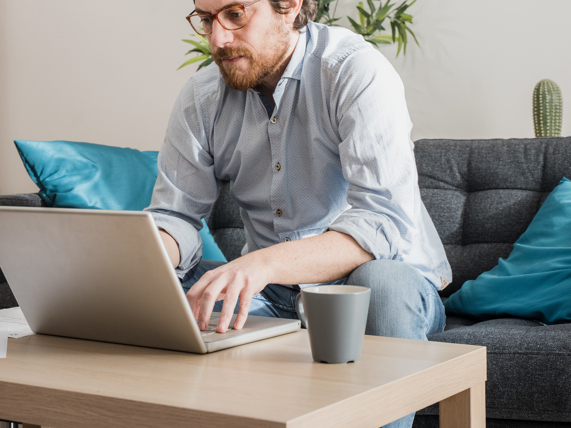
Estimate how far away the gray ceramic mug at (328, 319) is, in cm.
79.9
